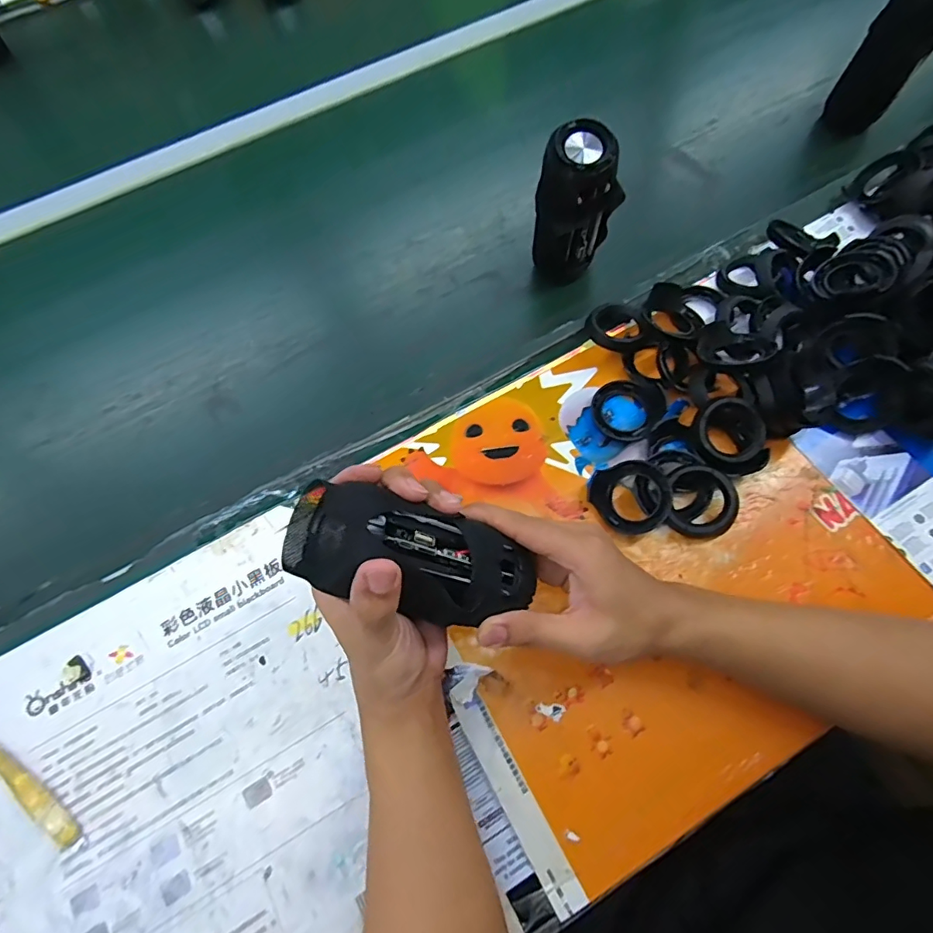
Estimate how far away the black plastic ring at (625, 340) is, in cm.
48.1
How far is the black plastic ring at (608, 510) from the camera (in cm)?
43.4
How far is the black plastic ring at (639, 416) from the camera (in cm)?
47.3
